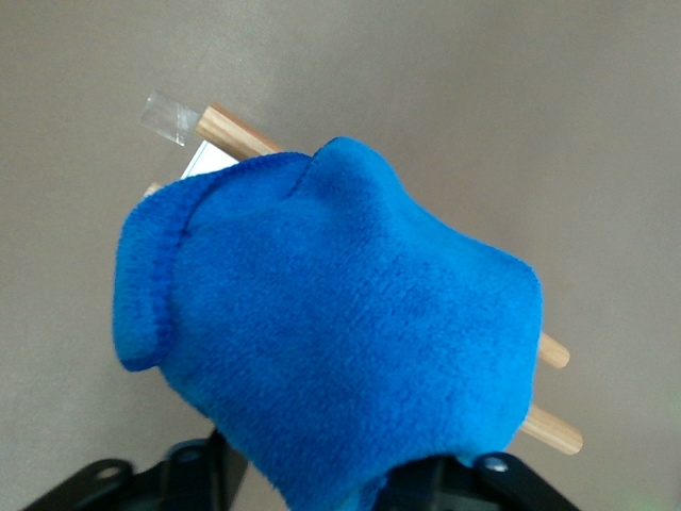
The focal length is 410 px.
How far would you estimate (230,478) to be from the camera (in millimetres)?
128

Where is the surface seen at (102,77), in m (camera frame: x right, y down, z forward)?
(-0.142, -0.108, 0.240)

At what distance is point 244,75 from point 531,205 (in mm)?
254

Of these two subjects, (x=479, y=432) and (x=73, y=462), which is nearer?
(x=479, y=432)

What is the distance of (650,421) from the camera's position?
43.0 cm

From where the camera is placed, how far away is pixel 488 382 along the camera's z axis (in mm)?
107

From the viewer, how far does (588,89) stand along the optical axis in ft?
1.204

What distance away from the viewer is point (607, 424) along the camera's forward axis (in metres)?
0.408

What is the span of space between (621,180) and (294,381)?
1.348 ft

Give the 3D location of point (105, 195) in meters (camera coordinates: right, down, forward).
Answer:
(-0.143, -0.039, 0.245)

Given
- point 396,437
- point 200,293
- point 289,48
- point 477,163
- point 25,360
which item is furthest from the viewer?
point 477,163

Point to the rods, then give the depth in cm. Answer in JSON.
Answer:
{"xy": [230, 128], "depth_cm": 16.2}

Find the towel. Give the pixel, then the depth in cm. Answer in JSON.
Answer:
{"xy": [329, 330], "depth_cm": 10.9}

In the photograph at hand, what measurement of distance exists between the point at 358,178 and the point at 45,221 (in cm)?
20.1

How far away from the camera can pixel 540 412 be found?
20.7 centimetres

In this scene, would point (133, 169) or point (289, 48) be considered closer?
point (133, 169)

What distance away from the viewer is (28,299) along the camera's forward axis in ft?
0.774

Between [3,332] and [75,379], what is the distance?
0.046 m

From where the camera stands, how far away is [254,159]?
153mm
